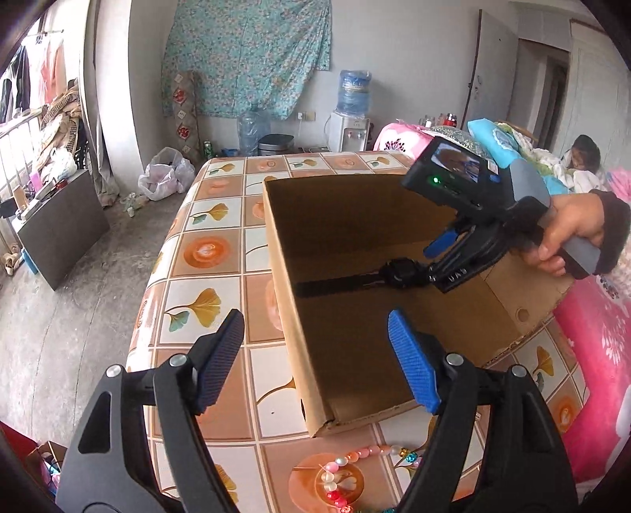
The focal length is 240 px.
Question: Is the point at column 242, row 172 more distant from the camera than 1 ft? Return a boolean.
Answer: true

Question: Looking at this photo, what's the depth of the point at column 204, row 96? Use feet.
Answer: 4.9

Question: For the log: distance between the point at column 242, row 172 and the point at column 523, row 200? Use feet.
Answer: 1.7

Question: Depth difference? the point at column 240, row 66 vs. the point at column 523, row 200. Use feet.
Answer: 4.3

Question: What is the direct line distance between the point at column 240, row 66 and the point at column 250, row 66? Use feet.
Answer: 0.3

Question: closest to cam between the point at column 350, row 169 and the point at column 250, row 66?
Answer: point at column 350, row 169

Question: Using depth, how far is the point at column 350, row 169 from the point at column 204, row 96? Use feet.
Answer: 5.7

